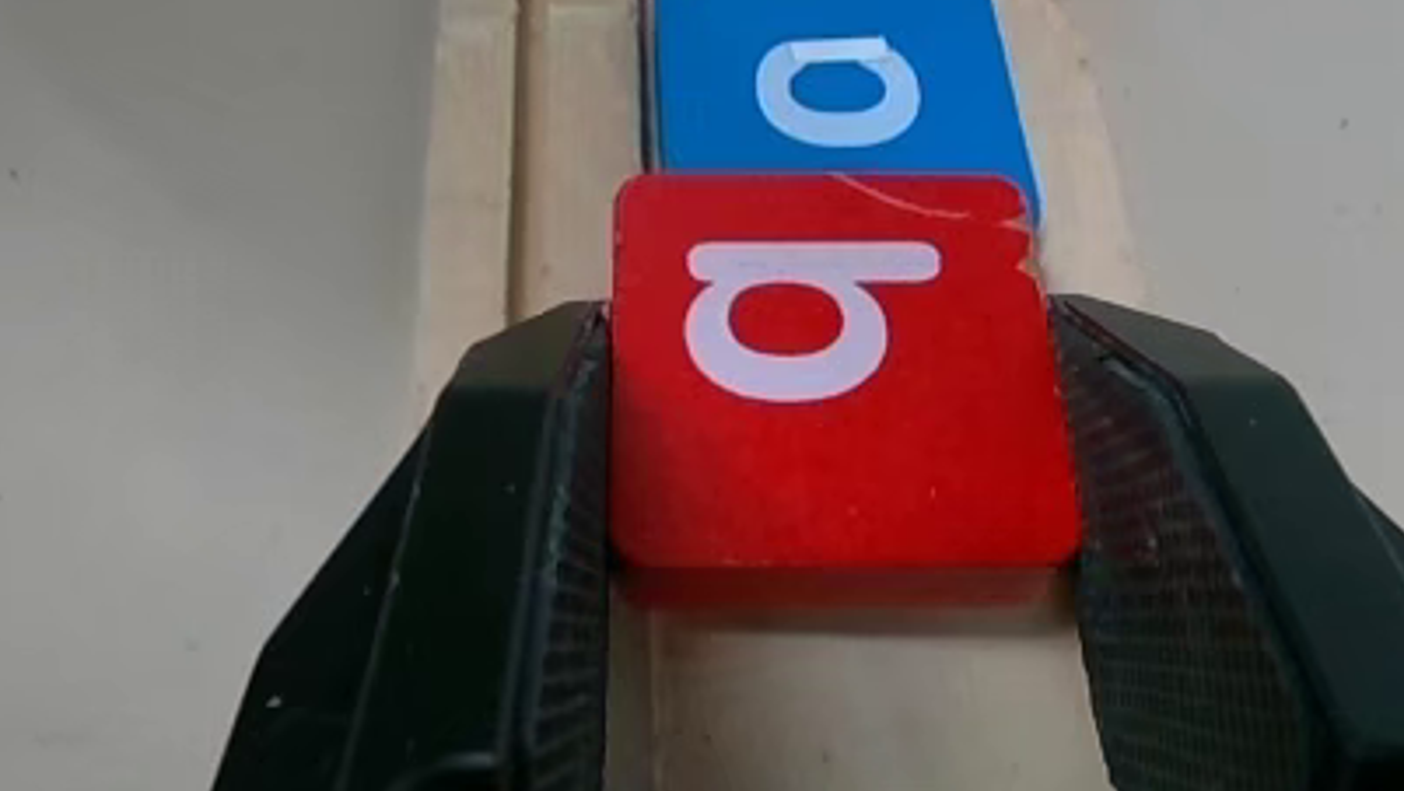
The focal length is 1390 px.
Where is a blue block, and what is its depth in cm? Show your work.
Location: (800, 64)
Opposite edges: (656, 89), (1013, 89)
Apparent span = 1013 − 656 = 357 px
Actual span ≈ 3.0 cm
Distance = focal length × actual span ÷ apparent span = 1390 × 3.0 ÷ 357 = 11.7 cm
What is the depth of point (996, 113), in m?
0.114
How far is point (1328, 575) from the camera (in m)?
0.064
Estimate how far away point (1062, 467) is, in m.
0.089
